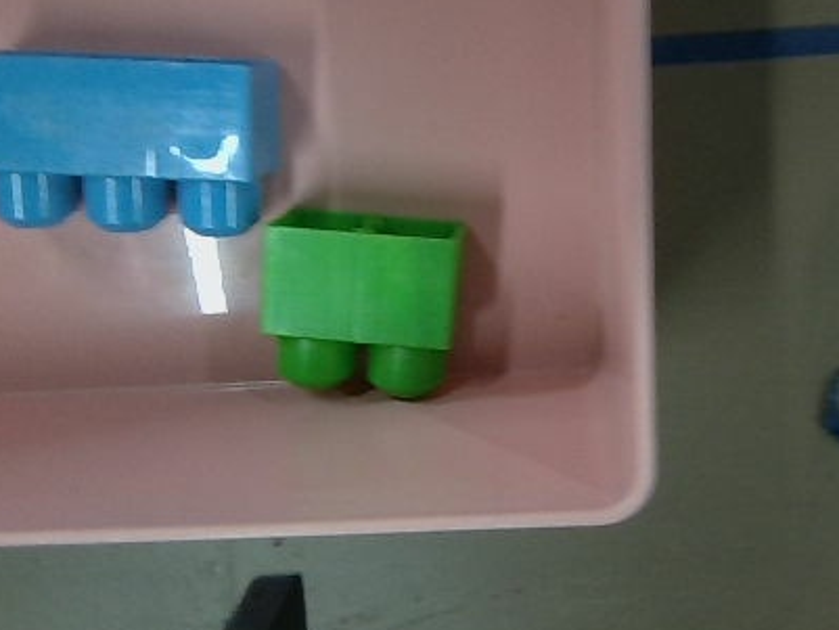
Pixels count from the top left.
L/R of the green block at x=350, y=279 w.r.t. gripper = left
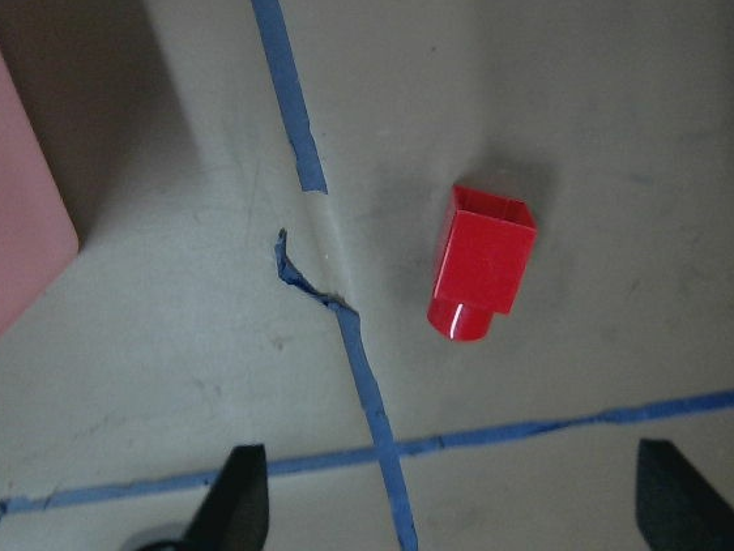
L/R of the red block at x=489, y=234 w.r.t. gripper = right
